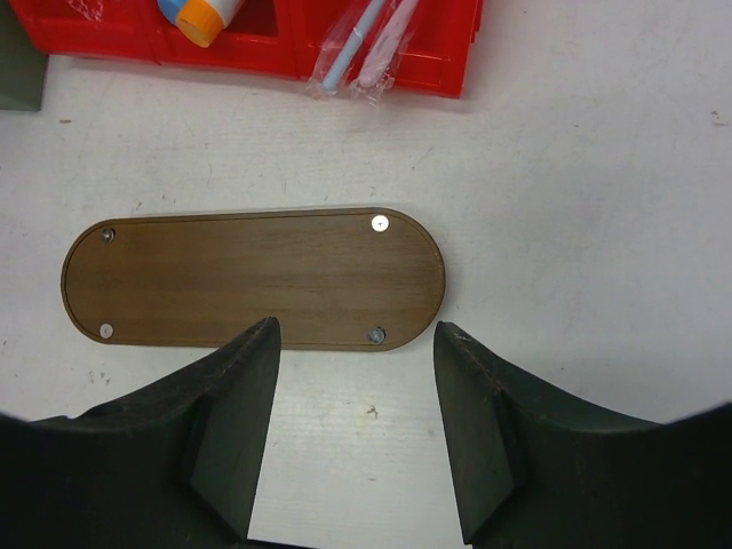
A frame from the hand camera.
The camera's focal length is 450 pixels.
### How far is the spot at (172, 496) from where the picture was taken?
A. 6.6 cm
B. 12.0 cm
A.

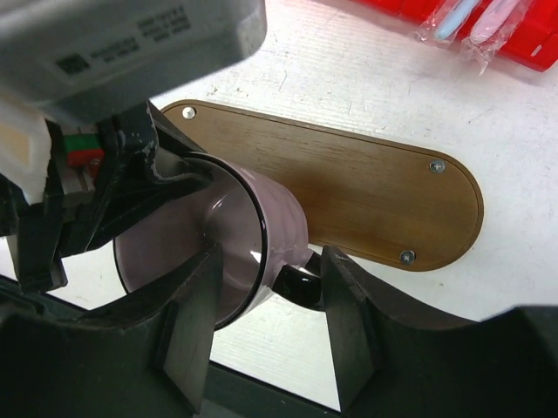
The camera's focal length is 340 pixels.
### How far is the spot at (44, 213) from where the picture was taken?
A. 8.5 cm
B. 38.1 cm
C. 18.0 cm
A.

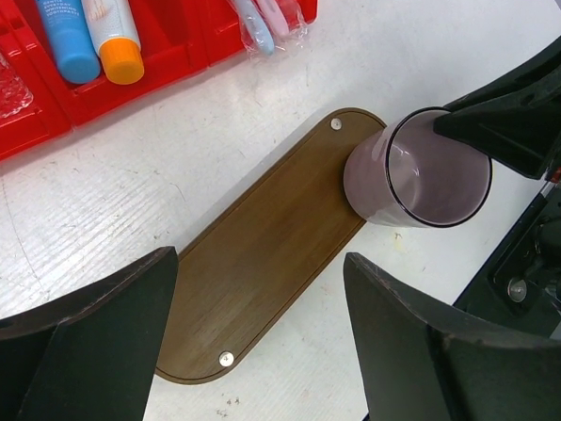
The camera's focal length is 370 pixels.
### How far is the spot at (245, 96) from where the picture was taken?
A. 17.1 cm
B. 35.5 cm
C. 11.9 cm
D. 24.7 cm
B.

